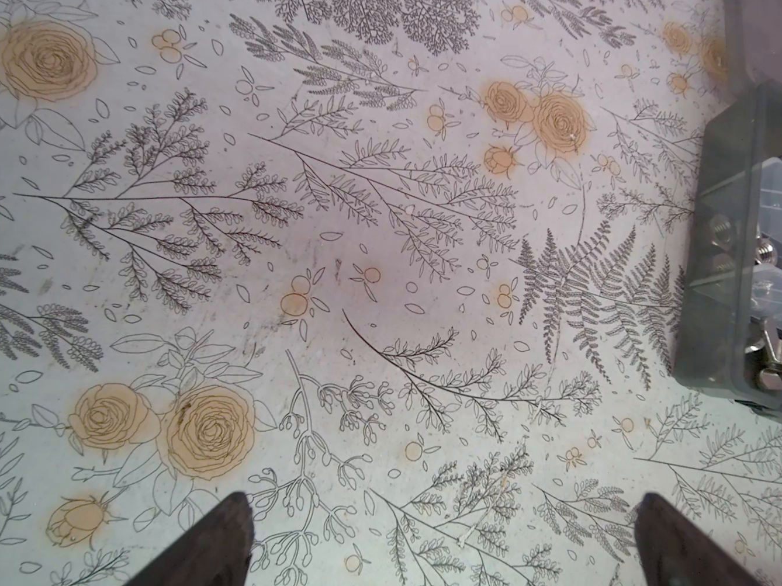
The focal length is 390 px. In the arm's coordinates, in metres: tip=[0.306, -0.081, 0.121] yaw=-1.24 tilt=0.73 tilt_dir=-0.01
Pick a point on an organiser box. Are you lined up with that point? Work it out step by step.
Organiser box: pixel (715, 286)
Going straight down, the gripper lands at: (379, 445)
Gap right in the picture ≈ 0.202 m
Gap up in the picture ≈ 0.083 m
Picture right, in the arm's axes = (cos(yaw), sin(yaw)) = (cos(-1.24), sin(-1.24)) = (0.325, -0.946)
Picture up, in the arm's axes = (-sin(yaw), cos(yaw)) = (0.946, 0.325)
Move = gap right × picture right + gap up × picture up = 0.202 × (0.325, -0.946) + 0.083 × (0.946, 0.325) = (0.144, -0.164) m
Target = tip + move = (0.306, -0.081) + (0.144, -0.164) = (0.450, -0.245) m
Distance to move = √(0.144² + (-0.164)²) = 0.218 m
Lined up (within 0.02 m)? 0.218 ≥ 0.02, so no
